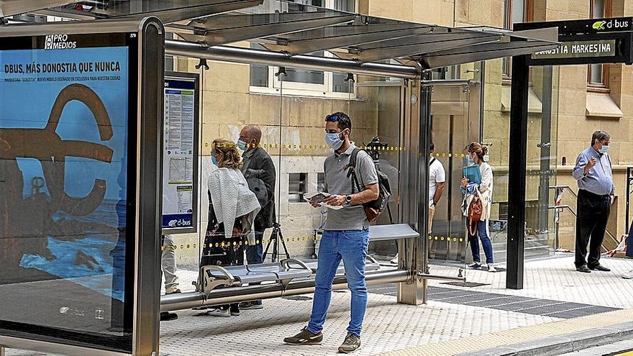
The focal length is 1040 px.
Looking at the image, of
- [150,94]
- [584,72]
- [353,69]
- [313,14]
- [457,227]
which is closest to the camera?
[150,94]

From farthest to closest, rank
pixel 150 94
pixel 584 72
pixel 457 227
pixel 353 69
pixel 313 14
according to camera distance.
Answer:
pixel 584 72
pixel 457 227
pixel 353 69
pixel 313 14
pixel 150 94

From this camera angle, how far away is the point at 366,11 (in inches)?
735

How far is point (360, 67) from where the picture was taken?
11.0 m

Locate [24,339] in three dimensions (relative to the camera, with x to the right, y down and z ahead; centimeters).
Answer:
(-199, 110, 709)

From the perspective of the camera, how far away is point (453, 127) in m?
13.1

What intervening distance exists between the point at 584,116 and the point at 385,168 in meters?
12.7

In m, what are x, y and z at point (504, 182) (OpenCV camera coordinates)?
(3.29, 0.08, 18.20)

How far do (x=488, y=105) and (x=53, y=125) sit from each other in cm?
1189

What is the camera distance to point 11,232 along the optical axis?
23.7 ft

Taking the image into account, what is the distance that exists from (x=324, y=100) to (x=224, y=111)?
127 centimetres

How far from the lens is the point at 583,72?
22.7m

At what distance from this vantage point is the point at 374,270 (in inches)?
453

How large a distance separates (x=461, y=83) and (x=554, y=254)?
264 inches

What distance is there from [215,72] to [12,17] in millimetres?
2138

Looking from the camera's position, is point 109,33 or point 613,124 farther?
point 613,124

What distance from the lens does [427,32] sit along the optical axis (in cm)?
1016

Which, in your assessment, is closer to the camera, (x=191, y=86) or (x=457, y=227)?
(x=191, y=86)

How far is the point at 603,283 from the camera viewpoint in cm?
1495

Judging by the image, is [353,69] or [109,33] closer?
[109,33]

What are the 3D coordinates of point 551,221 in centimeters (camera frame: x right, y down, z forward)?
(417, 78, 1850)

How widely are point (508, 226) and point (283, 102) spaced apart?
455 cm

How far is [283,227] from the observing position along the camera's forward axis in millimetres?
10609
